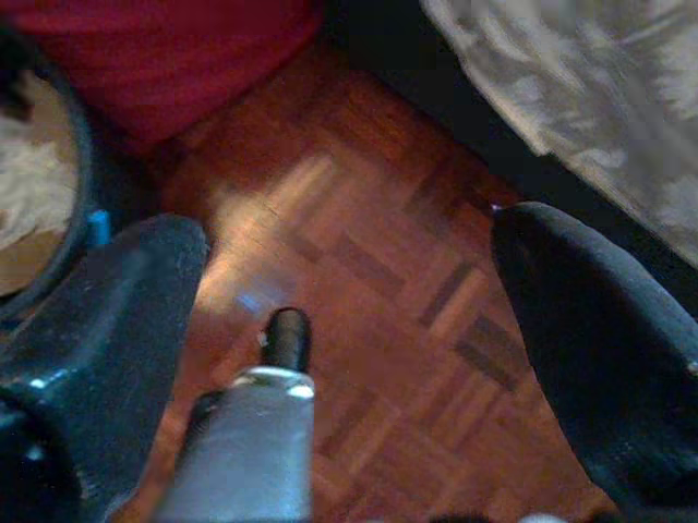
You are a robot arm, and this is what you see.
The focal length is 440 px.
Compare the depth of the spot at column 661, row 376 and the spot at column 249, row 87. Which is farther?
I think the spot at column 249, row 87.
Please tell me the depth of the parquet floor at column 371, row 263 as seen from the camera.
Somewhere near 0.651 m.
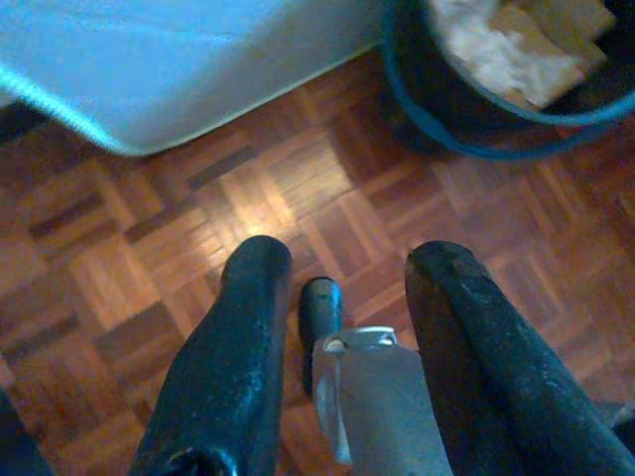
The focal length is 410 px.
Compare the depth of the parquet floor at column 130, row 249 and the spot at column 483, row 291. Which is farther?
I think the parquet floor at column 130, row 249.
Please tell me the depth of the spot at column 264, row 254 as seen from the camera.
Somewhere near 0.091 m.
